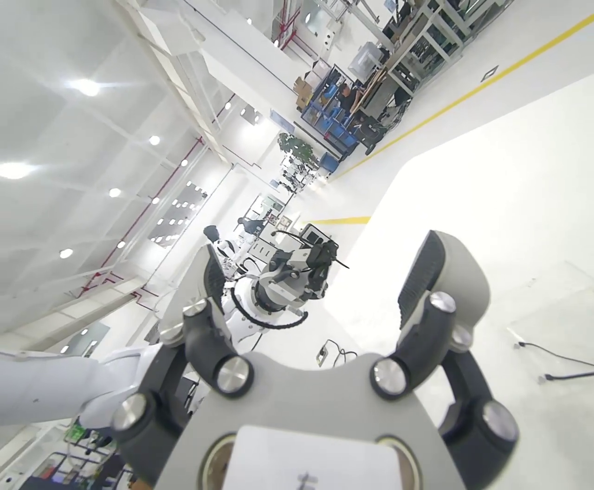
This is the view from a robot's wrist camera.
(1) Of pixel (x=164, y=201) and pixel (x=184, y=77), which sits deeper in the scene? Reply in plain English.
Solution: Of the two, pixel (x=164, y=201) and pixel (x=184, y=77), the farther is pixel (x=164, y=201).
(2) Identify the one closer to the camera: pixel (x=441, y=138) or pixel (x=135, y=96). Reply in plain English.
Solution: For pixel (x=441, y=138) versus pixel (x=135, y=96), closer to the camera is pixel (x=441, y=138).
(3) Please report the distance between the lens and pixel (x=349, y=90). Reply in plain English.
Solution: From the look of it, pixel (x=349, y=90) is 394 centimetres from the camera.
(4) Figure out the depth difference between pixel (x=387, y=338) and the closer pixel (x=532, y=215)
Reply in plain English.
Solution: Measured from the camera, pixel (x=387, y=338) sits behind pixel (x=532, y=215) by 8 centimetres.
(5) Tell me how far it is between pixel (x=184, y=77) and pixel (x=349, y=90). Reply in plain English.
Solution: The Euclidean distance from pixel (x=184, y=77) to pixel (x=349, y=90) measures 368 centimetres.
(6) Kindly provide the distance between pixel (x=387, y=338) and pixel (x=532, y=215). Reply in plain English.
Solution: The Euclidean distance from pixel (x=387, y=338) to pixel (x=532, y=215) measures 29 centimetres.
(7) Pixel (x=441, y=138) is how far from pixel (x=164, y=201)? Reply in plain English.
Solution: Going straight from pixel (x=164, y=201) to pixel (x=441, y=138) covers 699 centimetres.
